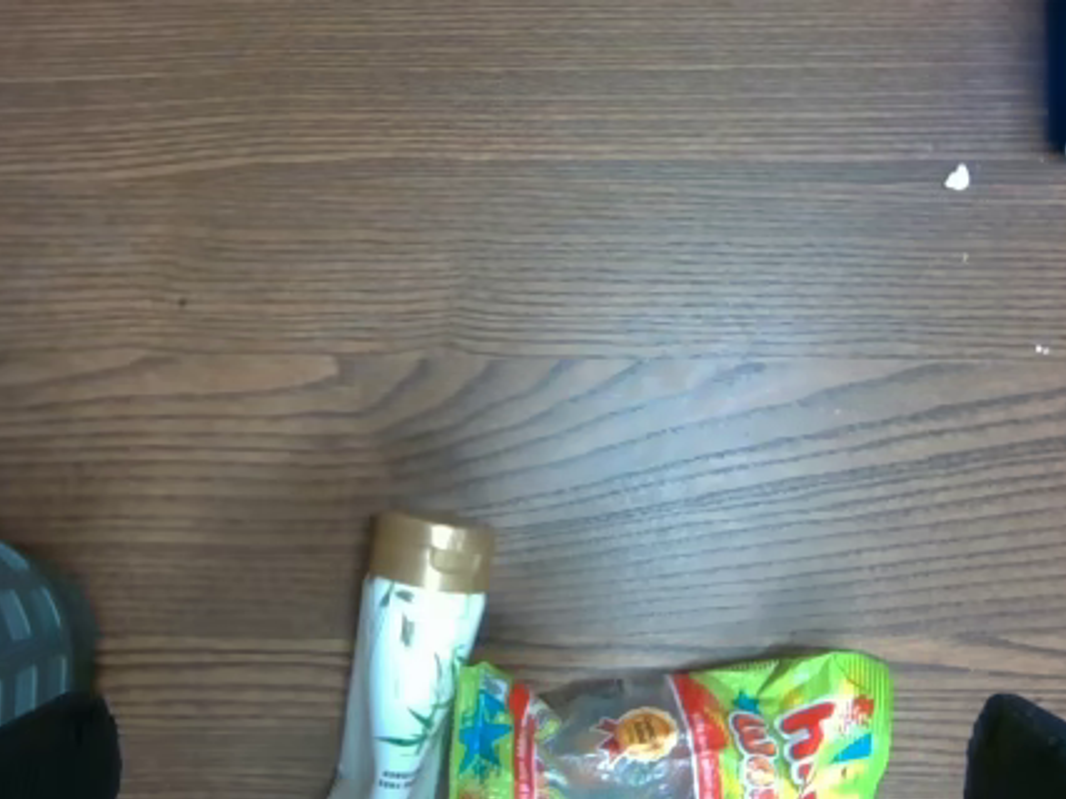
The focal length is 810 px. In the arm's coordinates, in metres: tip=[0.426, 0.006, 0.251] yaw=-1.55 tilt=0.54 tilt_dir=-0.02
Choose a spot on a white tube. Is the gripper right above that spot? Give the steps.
White tube: pixel (400, 700)
Where the gripper would land: (517, 578)
Offset right in the picture ≈ -0.042 m
Offset up in the picture ≈ -0.041 m
Picture right, in the arm's axes = (cos(yaw), sin(yaw)) = (cos(-1.55), sin(-1.55)) = (0.021, -1.000)
Picture up, in the arm's axes = (-sin(yaw), cos(yaw)) = (1.000, 0.021)
Move = offset right × picture right + offset up × picture up = -0.042 × (0.021, -1.000) + (-0.041) × (1.000, 0.021) = (-0.042, 0.041) m
Goal = tip + move = (0.426, 0.006) + (-0.042, 0.041) = (0.384, 0.047) m
Distance to move = √((-0.042)² + 0.041²) = 0.059 m
Lined up (within 0.02 m)? 0.059 ≥ 0.02, so no
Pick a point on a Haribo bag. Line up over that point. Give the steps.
Haribo bag: pixel (680, 775)
Where the gripper would land: (517, 578)
Offset right in the picture ≈ 0.063 m
Offset up in the picture ≈ -0.070 m
Picture right, in the arm's axes = (cos(yaw), sin(yaw)) = (cos(-1.55), sin(-1.55)) = (0.021, -1.000)
Picture up, in the arm's axes = (-sin(yaw), cos(yaw)) = (1.000, 0.021)
Move = offset right × picture right + offset up × picture up = 0.063 × (0.021, -1.000) + (-0.070) × (1.000, 0.021) = (-0.069, -0.064) m
Goal = tip + move = (0.426, 0.006) + (-0.069, -0.064) = (0.357, -0.058) m
Distance to move = √((-0.069)² + (-0.064)²) = 0.094 m
Lined up to begin with (within 0.02 m)? 0.094 ≥ 0.02, so no
